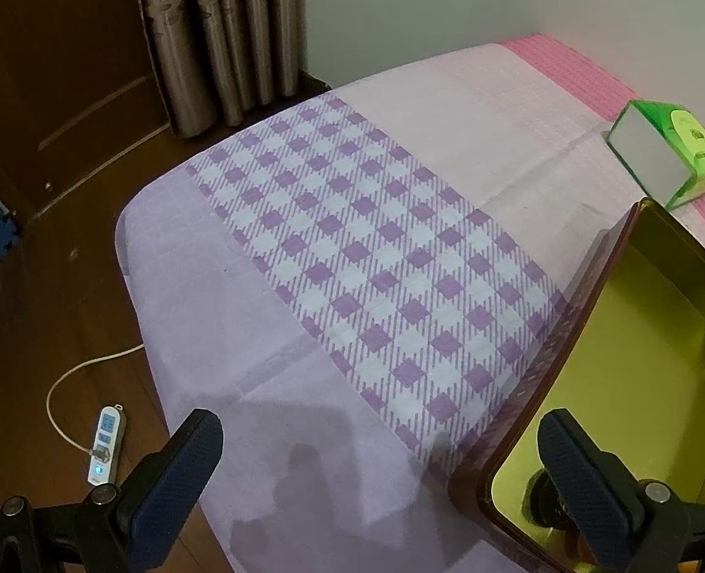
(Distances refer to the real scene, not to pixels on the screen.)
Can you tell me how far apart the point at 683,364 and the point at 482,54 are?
0.379 meters

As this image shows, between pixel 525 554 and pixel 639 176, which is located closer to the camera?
pixel 525 554

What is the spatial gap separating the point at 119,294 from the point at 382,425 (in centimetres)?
83.0

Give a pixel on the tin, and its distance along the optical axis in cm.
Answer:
(660, 315), 21.3 cm

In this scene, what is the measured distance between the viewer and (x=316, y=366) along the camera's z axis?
19.3cm

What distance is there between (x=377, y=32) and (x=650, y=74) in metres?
0.583

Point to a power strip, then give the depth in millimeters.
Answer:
(107, 442), 604 millimeters

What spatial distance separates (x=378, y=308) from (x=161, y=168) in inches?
39.65

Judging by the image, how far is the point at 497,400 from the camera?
186 mm

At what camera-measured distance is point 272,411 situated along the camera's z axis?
181mm

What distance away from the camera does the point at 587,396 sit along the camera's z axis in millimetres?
187

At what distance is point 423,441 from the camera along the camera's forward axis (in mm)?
176

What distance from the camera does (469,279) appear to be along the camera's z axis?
220 millimetres

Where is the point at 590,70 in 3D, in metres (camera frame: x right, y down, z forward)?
(0.321, -0.307, 0.385)

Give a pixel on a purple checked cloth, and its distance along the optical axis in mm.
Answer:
[359,254], 227 mm

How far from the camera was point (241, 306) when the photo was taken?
20.7cm

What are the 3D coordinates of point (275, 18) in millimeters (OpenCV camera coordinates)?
(-220, -722, 821)

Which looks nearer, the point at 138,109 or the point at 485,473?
the point at 485,473

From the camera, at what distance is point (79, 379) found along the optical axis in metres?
0.681
